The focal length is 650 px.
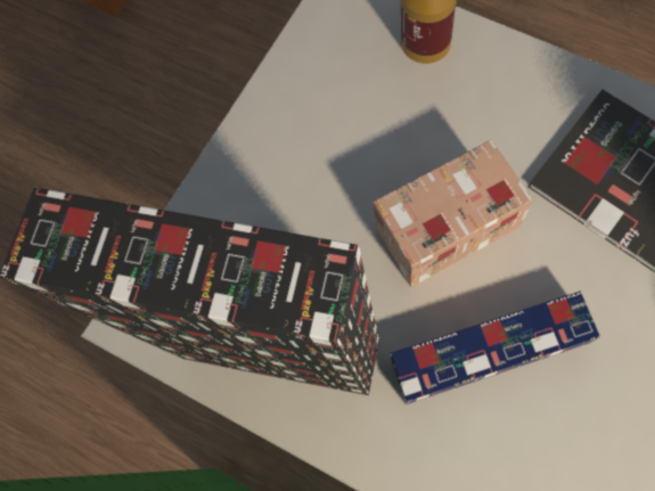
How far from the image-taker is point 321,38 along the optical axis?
2.435 feet

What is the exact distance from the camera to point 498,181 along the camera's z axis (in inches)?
23.06

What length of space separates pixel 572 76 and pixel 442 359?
1.151 ft

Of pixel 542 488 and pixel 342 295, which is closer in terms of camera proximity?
pixel 342 295

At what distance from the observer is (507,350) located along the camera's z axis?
0.574 meters

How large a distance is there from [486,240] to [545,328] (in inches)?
4.07

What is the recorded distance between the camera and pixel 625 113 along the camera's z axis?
2.167 feet

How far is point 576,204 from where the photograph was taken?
63.6 cm

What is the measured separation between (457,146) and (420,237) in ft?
0.504

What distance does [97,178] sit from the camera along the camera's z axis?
1.643m

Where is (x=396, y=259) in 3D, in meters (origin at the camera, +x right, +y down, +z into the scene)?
(0.069, 0.013, 0.635)

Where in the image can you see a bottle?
[427,10]

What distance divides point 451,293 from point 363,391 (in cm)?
13.5

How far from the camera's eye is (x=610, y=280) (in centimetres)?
62.0

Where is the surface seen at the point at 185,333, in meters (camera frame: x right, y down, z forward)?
(-0.091, 0.056, 0.429)

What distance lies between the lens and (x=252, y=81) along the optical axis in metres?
0.734

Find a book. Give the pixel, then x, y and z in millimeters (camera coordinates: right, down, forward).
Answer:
(653, 195), at (328, -50, 630)

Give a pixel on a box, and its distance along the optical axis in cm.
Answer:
(203, 287), 34.3 cm
